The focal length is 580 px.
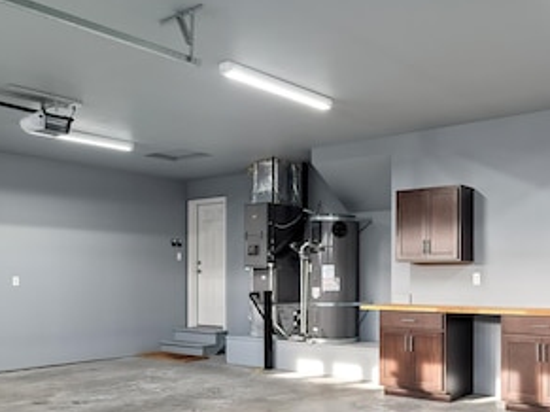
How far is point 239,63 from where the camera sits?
15.5 ft

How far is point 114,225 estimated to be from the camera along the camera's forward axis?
9.56 meters

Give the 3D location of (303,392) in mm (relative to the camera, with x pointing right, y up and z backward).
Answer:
(313, -2025, -6146)

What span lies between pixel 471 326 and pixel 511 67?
2.72 m

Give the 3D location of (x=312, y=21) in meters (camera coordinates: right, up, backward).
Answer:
(0.27, 1.18, -3.93)

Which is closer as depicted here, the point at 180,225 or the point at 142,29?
the point at 142,29

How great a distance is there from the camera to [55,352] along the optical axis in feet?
28.4

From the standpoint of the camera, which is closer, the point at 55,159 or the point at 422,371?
the point at 422,371

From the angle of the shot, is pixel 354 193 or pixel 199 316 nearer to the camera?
pixel 354 193

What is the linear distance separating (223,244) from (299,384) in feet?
12.2

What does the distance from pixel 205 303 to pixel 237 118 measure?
458 cm

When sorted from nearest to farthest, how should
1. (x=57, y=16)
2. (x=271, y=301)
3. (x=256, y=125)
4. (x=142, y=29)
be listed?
(x=57, y=16), (x=142, y=29), (x=256, y=125), (x=271, y=301)

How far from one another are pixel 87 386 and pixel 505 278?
4.84 meters

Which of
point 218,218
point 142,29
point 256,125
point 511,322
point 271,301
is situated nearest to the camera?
point 142,29

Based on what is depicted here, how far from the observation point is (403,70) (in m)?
4.73

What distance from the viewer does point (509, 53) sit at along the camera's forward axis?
14.0 feet

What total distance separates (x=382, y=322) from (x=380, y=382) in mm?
646

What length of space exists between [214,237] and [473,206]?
5141 millimetres

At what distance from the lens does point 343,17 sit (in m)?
3.86

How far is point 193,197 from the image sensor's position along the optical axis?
10.4m

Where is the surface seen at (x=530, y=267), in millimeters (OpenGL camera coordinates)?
(2564, -610, -5528)

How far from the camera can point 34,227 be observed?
866 cm

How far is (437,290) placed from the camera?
244 inches
